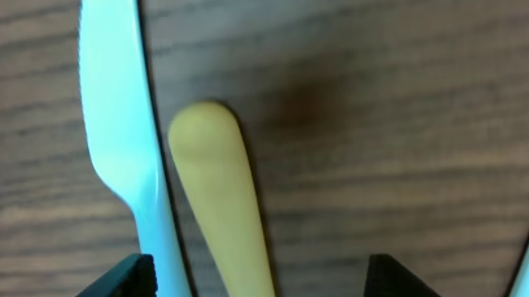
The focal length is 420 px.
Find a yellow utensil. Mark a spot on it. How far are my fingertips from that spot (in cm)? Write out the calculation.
Where the fingertips would meet: at (252, 278), depth ~ 9.5 cm
Yellow utensil: at (206, 138), depth ~ 13.5 cm
Ahead = object depth - fingertip depth = 13.5 - 9.5 = 4.0 cm
Right of the fingertips ~ -1.5 cm
Down from the fingertips ~ -3.0 cm
Straight-line distance = sqrt(ahead**2 + right**2 + down**2) = sqrt(4.0**2 + (-1.5)**2 + (-3.0)**2) = 5.2 cm
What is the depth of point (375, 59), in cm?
13.2
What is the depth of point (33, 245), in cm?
14.1
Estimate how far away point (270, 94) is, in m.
0.13
